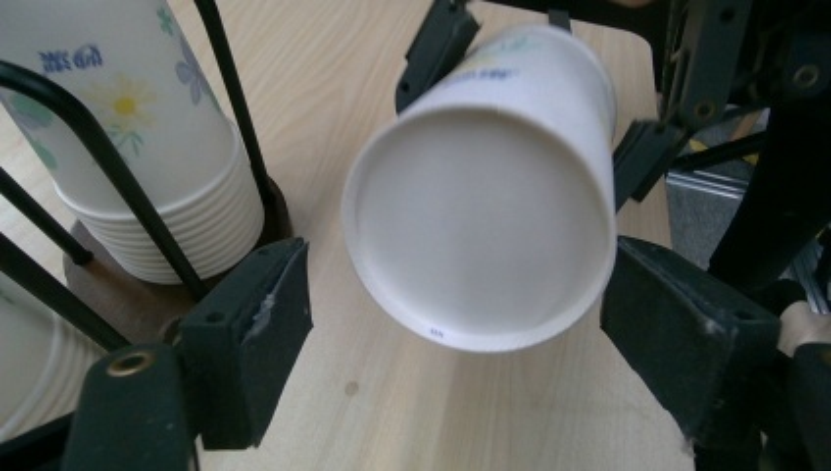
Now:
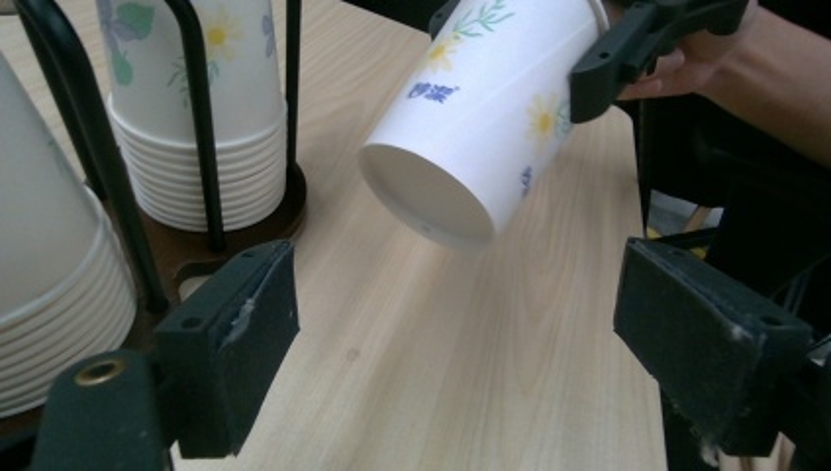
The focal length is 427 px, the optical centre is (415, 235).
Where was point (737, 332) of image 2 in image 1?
on the gripper
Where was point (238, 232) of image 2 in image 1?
[217, 277]
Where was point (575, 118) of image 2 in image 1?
moved
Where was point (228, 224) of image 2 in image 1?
[205, 273]
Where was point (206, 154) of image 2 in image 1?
[151, 225]
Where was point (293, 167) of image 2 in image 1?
[268, 188]
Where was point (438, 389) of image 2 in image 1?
[441, 413]
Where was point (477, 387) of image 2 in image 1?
[483, 404]
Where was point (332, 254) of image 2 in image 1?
[322, 277]
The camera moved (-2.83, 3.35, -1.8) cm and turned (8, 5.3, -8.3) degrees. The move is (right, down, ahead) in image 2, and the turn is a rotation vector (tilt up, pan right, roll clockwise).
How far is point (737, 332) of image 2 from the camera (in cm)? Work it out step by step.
In image 1: it moves with the camera, so can't triangulate
Depth by eye ≈ 6.3 cm
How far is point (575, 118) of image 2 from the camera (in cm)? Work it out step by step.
In image 1: it moved, so can't triangulate
Depth by eye ≈ 15.1 cm
